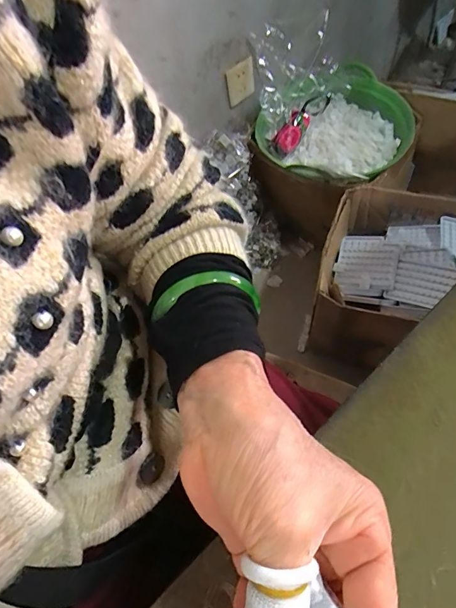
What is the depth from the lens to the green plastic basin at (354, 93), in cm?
96.2
